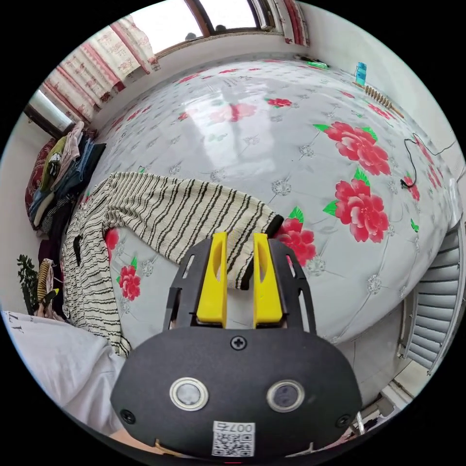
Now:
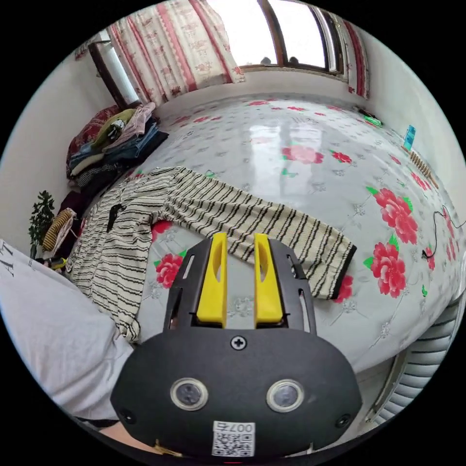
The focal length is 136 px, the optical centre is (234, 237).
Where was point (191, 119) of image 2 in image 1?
[125, 118]
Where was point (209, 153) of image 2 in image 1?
[140, 148]
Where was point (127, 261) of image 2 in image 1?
[98, 286]
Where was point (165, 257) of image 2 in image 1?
[122, 271]
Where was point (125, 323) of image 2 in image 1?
[115, 342]
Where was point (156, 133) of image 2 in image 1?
[93, 148]
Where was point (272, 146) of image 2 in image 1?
[200, 115]
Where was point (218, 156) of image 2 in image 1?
[149, 147]
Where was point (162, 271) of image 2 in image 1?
[124, 285]
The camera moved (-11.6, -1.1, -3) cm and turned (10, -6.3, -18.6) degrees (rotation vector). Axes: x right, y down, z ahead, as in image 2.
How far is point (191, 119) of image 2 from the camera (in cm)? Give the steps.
Match in image 1: (125, 118)
Lens distortion: too large to triangulate
Depth: about 110.9 cm
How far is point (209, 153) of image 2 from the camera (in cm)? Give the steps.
Match in image 1: (140, 148)
Lens distortion: too large to triangulate
Depth: about 60.2 cm
